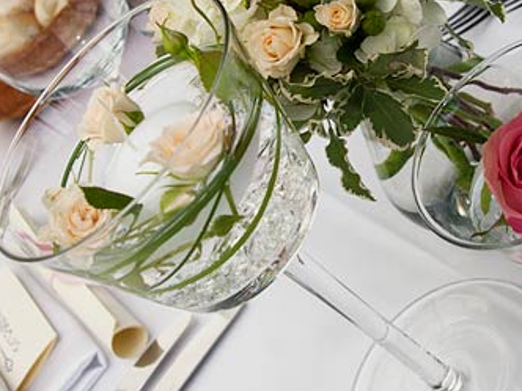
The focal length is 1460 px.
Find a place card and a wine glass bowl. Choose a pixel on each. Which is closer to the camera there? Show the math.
Place card: pixel (13, 330), depth ≈ 79.4 cm
Wine glass bowl: pixel (164, 173), depth ≈ 51.3 cm
Comparison: 51.3 < 79.4
Closer to the camera: wine glass bowl
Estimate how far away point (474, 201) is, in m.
0.580
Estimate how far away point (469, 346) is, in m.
0.631
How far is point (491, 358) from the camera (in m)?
0.621
